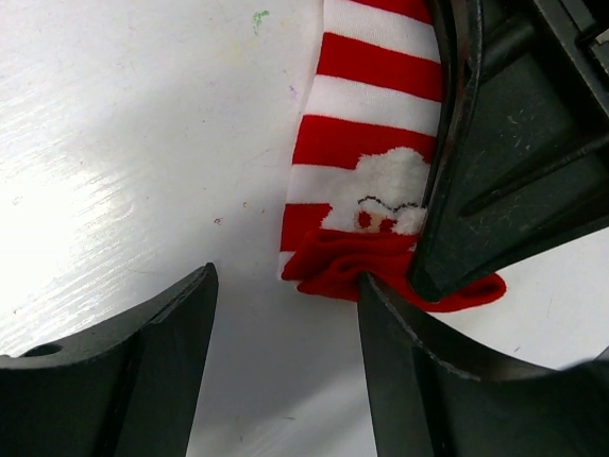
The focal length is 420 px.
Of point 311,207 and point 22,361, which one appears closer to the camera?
point 22,361

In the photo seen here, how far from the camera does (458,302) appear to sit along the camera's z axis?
17.5 centimetres

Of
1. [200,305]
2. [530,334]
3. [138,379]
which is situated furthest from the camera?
[530,334]

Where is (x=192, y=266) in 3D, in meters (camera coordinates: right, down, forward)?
(-0.041, 0.014, 0.152)

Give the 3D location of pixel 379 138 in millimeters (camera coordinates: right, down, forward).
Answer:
(31, -37, 170)

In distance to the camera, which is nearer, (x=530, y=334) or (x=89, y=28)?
(x=89, y=28)

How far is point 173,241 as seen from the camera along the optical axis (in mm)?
150

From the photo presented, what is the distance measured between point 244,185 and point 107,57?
2.54 inches

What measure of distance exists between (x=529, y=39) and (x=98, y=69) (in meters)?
0.14

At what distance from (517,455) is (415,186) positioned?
0.14 meters

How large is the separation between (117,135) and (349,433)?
0.15 metres

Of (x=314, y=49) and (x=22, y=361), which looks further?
(x=314, y=49)

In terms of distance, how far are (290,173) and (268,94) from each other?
0.104 ft

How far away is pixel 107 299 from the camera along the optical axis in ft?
0.47

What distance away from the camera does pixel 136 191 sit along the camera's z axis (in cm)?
14.6

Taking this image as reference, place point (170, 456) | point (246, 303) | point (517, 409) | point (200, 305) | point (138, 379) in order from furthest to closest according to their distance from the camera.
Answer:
point (246, 303), point (200, 305), point (170, 456), point (138, 379), point (517, 409)

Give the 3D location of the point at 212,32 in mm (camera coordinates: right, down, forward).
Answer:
(-34, -72, 153)

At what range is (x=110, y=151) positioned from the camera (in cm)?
14.4

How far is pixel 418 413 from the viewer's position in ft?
0.24

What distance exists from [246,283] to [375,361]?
0.206ft

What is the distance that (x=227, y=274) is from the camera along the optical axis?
15.6cm

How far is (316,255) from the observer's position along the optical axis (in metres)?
0.16

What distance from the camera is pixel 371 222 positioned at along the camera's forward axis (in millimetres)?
170
